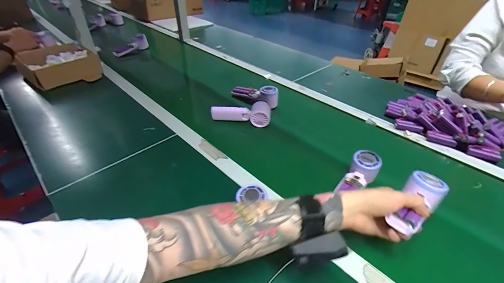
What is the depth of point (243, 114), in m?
0.70
